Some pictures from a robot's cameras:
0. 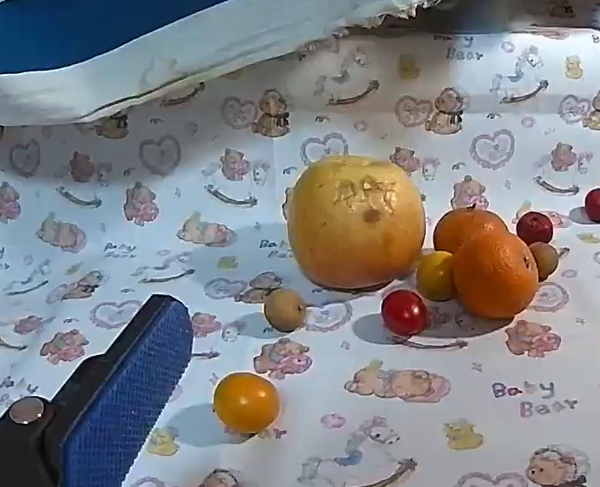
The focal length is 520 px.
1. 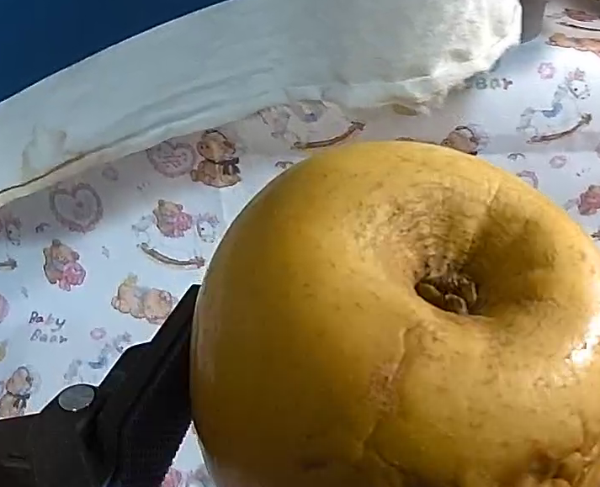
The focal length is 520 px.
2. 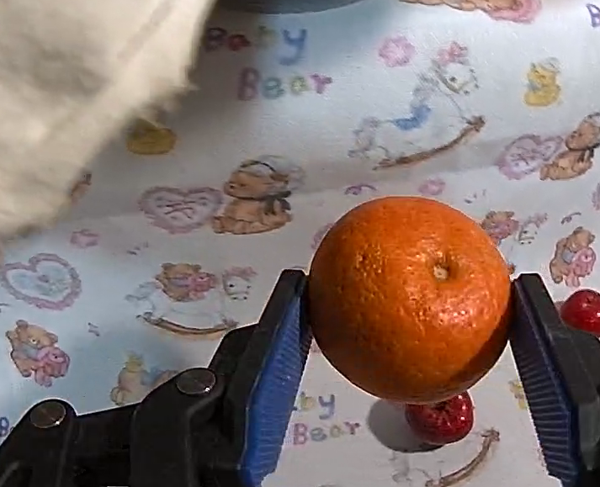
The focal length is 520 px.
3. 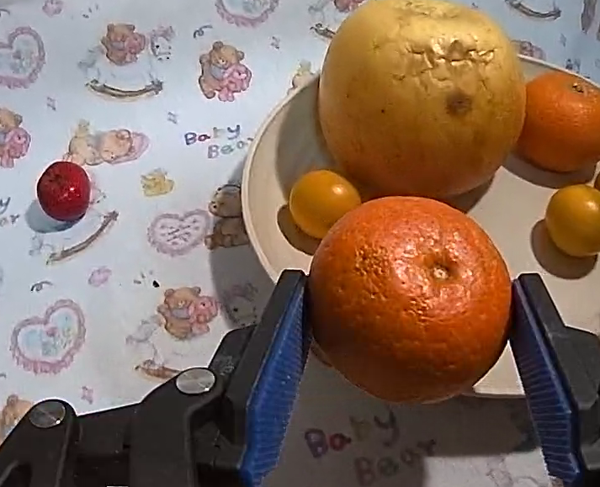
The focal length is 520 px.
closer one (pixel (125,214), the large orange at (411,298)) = The large orange at (411,298)
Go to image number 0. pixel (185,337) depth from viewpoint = 11.5 centimetres
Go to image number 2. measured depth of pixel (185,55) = 5.6 centimetres
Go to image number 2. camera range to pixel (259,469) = 7.7 centimetres
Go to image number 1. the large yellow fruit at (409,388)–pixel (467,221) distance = 3.3 centimetres
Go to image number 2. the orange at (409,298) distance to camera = 10.2 centimetres
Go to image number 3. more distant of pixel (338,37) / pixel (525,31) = Pixel (525,31)
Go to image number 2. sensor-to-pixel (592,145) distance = 18.7 centimetres
